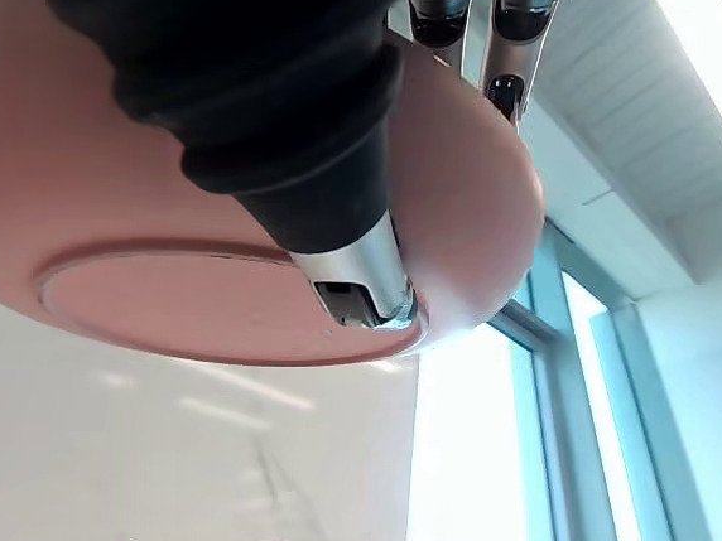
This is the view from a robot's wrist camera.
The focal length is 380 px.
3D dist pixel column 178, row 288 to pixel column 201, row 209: 0.099 meters.
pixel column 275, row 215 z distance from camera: 0.068 meters.
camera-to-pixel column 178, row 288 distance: 0.175 meters.
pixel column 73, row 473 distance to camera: 0.494 meters.
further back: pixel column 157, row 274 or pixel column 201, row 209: Pixel column 157, row 274.
